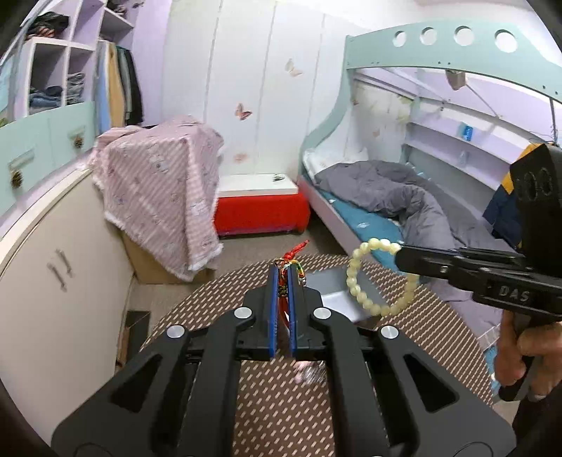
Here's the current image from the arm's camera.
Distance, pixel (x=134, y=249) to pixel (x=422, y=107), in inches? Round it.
104 in.
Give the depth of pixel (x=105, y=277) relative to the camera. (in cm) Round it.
72 cm.
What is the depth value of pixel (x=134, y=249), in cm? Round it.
95 cm.
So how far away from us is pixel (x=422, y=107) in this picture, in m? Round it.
1.65 m.
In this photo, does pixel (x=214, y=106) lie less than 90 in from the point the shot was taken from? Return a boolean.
True
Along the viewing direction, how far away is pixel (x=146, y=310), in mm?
937 mm.
